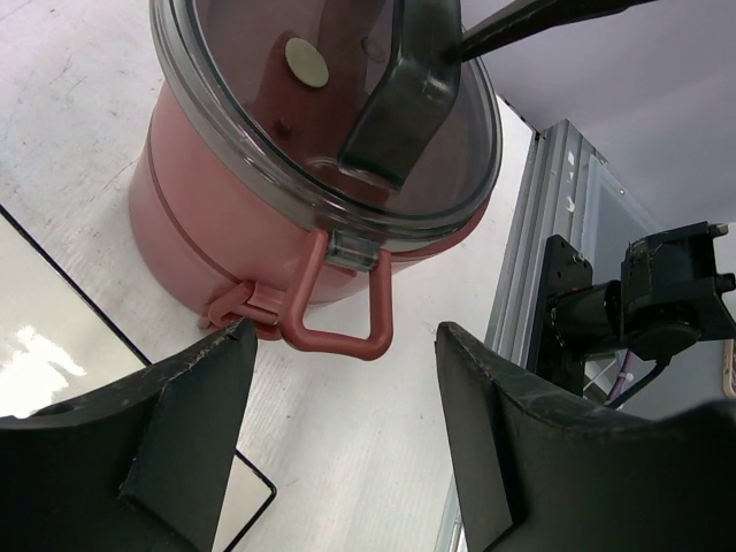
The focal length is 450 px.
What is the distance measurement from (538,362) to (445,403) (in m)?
0.301

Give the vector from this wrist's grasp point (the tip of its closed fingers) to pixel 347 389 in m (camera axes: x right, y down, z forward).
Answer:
(-0.002, 0.055, 0.147)

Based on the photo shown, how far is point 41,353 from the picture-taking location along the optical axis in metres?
0.201

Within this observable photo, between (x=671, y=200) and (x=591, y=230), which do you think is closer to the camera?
(x=591, y=230)

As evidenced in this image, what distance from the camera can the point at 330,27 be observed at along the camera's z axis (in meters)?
0.188

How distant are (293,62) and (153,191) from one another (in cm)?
8.5

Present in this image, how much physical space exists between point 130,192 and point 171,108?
0.106 m

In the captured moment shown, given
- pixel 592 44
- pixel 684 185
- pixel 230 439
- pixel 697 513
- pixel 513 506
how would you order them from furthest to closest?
pixel 684 185, pixel 592 44, pixel 230 439, pixel 513 506, pixel 697 513

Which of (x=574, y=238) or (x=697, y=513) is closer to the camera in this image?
(x=697, y=513)

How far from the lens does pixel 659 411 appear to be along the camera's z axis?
505 millimetres

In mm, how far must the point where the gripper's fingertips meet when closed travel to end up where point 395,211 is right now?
43

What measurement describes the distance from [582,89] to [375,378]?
454mm

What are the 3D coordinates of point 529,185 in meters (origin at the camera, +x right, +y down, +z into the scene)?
(0.189, -0.105, 0.499)

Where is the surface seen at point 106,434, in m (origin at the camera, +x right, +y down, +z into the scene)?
(-0.037, 0.023, 0.066)

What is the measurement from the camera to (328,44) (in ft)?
0.613

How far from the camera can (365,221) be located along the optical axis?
0.465 ft

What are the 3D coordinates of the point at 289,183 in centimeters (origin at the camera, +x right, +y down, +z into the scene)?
(-2.0, -2.8, 13.2)

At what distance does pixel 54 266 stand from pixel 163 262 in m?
0.048

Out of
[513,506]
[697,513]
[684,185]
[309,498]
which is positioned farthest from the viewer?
[684,185]

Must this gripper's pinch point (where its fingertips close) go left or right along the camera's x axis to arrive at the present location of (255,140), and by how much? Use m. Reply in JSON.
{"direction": "left", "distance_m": 0.024}

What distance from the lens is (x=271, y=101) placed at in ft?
0.527

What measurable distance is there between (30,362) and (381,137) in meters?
0.183

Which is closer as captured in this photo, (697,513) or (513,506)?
(697,513)

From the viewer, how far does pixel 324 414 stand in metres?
0.282

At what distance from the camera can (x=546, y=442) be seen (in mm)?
61

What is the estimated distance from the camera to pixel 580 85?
1.756 ft

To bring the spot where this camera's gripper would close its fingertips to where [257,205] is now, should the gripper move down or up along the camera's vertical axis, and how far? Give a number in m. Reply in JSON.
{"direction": "up", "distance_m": 0.042}
